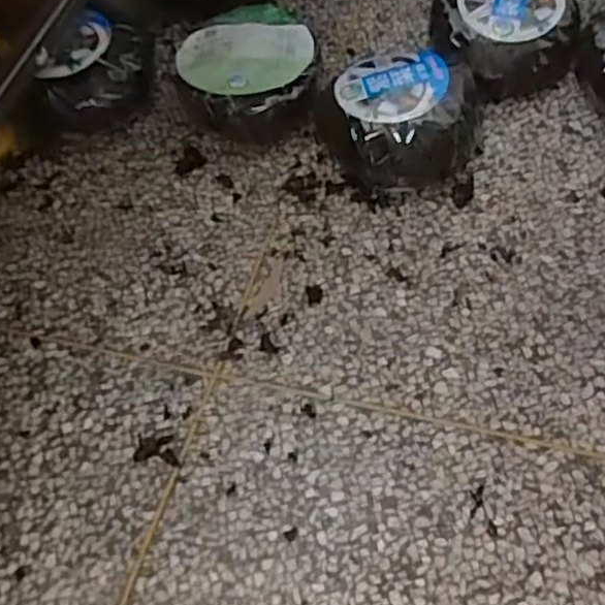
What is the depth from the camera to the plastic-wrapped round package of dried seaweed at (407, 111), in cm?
78.8
